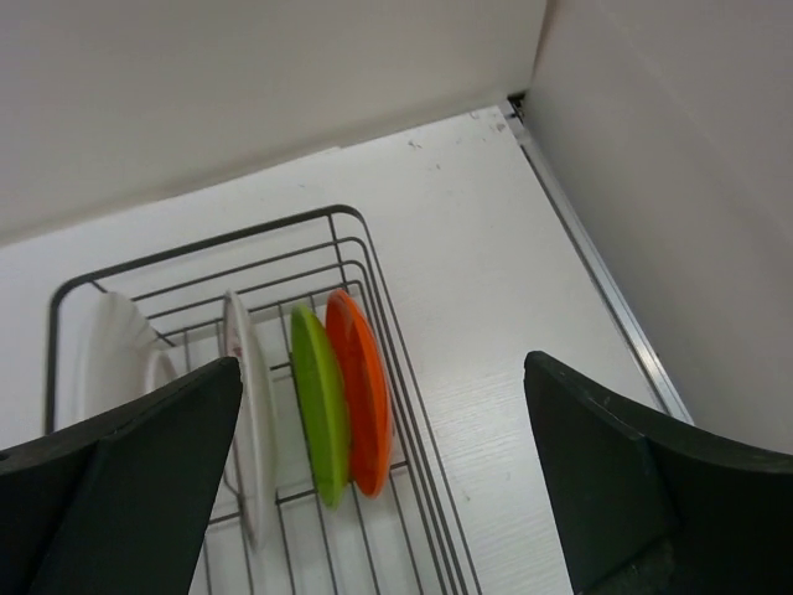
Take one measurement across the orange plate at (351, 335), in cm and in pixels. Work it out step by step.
Actual span ≈ 13.3 cm
Edge pixels: (345, 291), (380, 491)
Apparent span = √((380 - 345)² + (491 - 291)²) = 203 px
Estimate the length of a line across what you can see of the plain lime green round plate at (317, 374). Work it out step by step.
Actual span ≈ 12.7 cm
Edge pixels: (305, 306), (341, 496)
Apparent span = √((341 - 305)² + (496 - 306)²) = 193 px
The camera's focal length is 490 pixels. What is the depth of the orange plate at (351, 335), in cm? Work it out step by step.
Distance = focal length × actual span / apparent span = 490 × 13.3 / 203 = 32.1 cm
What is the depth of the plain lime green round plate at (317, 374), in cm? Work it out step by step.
Distance = focal length × actual span / apparent span = 490 × 12.7 / 193 = 32.2 cm
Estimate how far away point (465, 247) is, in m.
0.49
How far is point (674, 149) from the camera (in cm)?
37.2
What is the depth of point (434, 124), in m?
0.56
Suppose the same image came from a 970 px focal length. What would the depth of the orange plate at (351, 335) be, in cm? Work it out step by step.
Distance = focal length × actual span / apparent span = 970 × 13.3 / 203 = 63.6 cm
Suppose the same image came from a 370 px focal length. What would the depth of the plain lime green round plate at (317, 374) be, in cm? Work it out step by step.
Distance = focal length × actual span / apparent span = 370 × 12.7 / 193 = 24.3 cm
